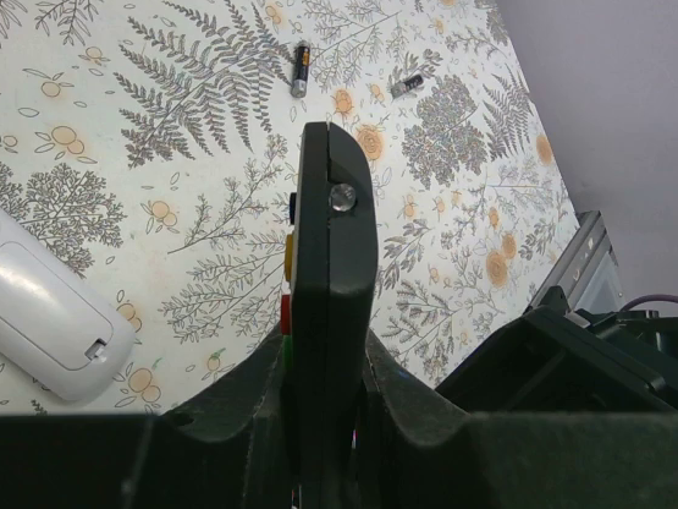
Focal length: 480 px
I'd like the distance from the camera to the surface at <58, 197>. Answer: That's 23.6 cm.
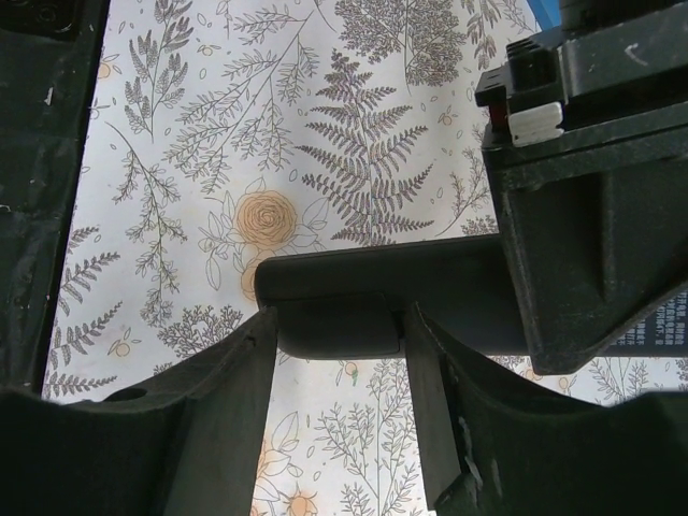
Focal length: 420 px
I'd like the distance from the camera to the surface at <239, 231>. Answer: That's 27.2 cm.
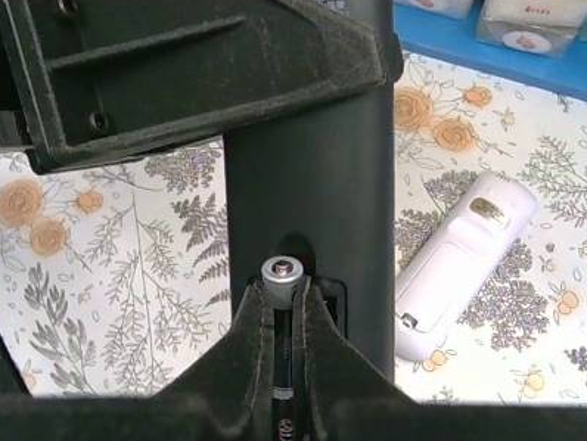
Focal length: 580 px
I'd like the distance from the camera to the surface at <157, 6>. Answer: That's 14.3 cm.
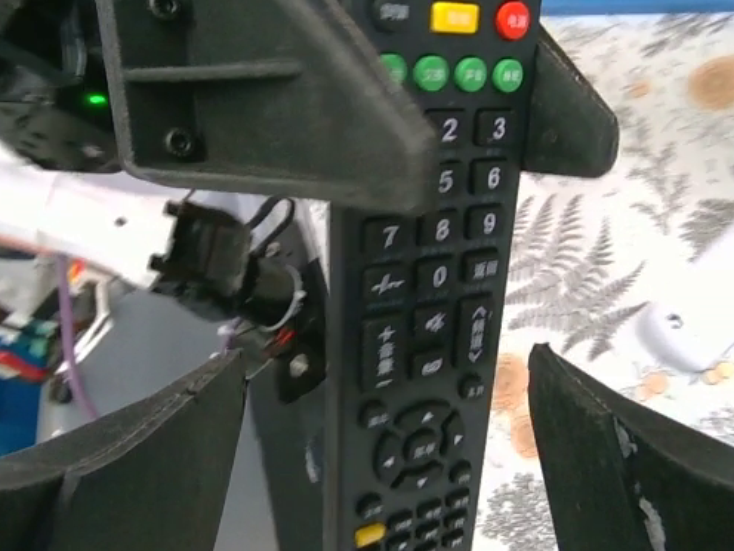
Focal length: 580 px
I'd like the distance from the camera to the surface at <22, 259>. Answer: That's 129.0 cm.
